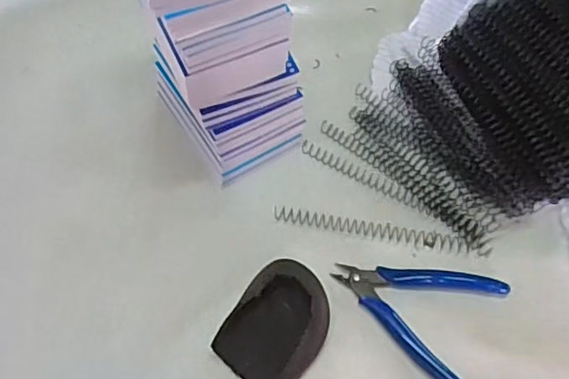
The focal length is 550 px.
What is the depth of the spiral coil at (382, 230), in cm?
44.7
